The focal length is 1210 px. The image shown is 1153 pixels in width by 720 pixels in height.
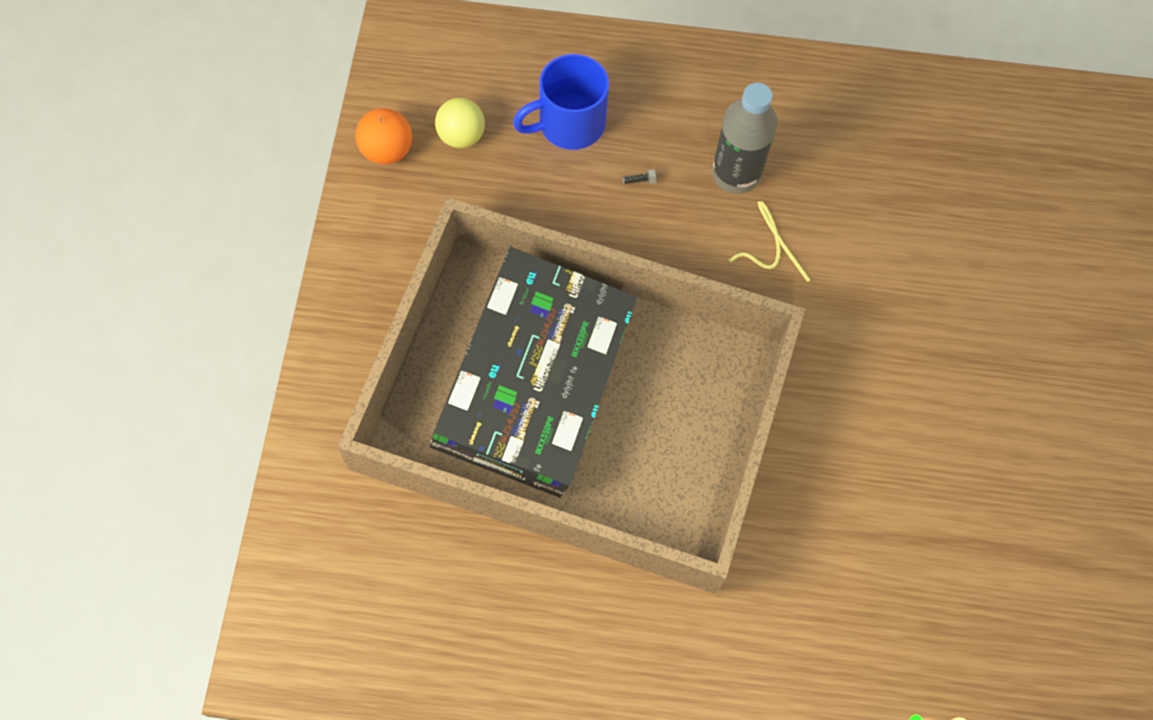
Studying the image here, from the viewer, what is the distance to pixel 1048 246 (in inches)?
54.51

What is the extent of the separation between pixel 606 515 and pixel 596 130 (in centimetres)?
45.3

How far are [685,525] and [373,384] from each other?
0.350 meters

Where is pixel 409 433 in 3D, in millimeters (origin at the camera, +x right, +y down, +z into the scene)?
(-176, 78, 1279)

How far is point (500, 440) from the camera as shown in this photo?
3.950ft

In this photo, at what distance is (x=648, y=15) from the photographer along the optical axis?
2.495m

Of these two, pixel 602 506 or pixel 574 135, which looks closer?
pixel 602 506

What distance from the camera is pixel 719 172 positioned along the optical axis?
1383 mm

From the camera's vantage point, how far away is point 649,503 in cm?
125.5

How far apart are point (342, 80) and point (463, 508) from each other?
1.412 m

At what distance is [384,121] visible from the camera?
1.359 m

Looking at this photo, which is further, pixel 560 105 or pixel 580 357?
pixel 560 105

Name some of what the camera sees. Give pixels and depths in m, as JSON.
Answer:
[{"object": "mug", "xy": [569, 92], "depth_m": 1.441}]

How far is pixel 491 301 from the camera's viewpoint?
125.1cm

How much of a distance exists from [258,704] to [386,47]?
776 mm

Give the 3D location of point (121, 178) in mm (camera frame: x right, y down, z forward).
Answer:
(-873, -348, 2321)

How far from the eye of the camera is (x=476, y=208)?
4.270 ft

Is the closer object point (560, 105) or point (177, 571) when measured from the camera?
point (560, 105)
